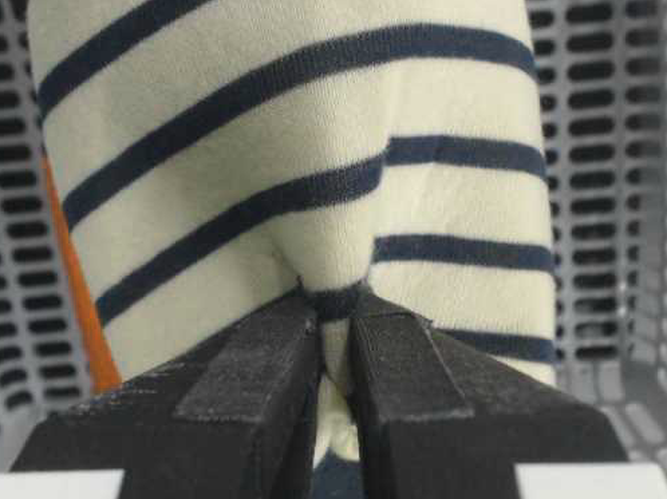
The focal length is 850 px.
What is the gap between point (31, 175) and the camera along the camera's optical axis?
37.3 cm

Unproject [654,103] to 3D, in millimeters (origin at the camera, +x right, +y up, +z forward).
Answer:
(129, 59, 341)

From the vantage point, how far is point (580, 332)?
385mm

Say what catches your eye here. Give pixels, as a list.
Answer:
- folded orange cloth (81, 290)

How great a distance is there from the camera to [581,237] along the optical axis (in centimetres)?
37.3

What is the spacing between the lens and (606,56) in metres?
0.347

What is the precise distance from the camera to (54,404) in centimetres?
39.4

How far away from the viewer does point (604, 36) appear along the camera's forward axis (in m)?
0.348

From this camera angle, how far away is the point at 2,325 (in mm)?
387

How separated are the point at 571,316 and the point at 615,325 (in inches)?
0.85

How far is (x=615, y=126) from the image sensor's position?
35.4cm

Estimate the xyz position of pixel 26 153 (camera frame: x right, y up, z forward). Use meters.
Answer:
(-0.132, 0.041, 0.370)

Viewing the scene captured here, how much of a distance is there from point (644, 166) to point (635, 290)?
0.182 ft
